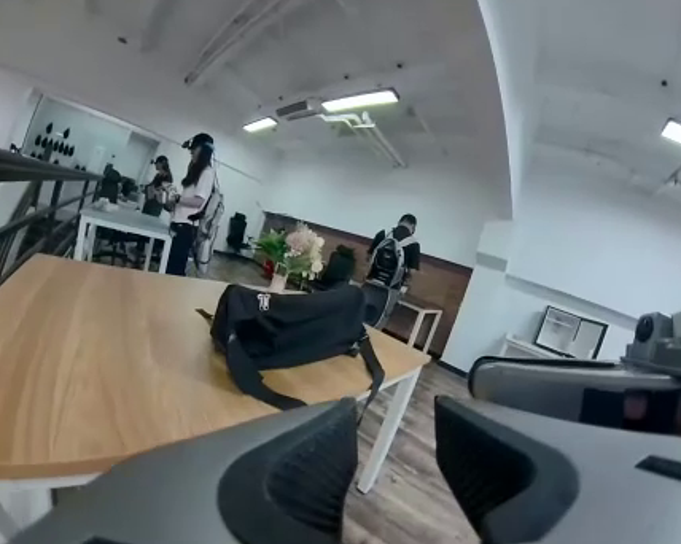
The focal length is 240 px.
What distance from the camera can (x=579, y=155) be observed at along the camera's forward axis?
189.5 cm

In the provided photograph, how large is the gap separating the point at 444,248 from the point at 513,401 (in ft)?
11.269

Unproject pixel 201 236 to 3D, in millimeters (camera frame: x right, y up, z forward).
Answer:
(-1253, 322, 2090)

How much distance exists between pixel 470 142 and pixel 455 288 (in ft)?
7.326

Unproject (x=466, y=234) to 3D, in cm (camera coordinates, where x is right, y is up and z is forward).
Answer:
(173.7, 54.5, 301.8)

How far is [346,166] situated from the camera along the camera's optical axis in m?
4.581

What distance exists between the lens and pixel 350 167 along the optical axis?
4.490 meters

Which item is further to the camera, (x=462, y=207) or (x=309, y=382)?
(x=462, y=207)

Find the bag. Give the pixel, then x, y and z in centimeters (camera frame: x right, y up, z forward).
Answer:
(287, 325), at (-11.5, -11.2, 51.2)

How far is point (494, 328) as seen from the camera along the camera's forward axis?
255.3 cm

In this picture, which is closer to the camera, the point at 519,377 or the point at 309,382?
the point at 519,377

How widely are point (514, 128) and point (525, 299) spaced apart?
203.2cm

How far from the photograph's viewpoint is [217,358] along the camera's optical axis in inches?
18.19

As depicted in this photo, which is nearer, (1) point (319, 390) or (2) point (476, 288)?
(1) point (319, 390)

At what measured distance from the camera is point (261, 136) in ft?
18.479

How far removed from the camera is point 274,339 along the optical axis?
463 millimetres

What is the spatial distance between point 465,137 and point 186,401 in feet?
13.007

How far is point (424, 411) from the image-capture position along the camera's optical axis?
66.64 inches
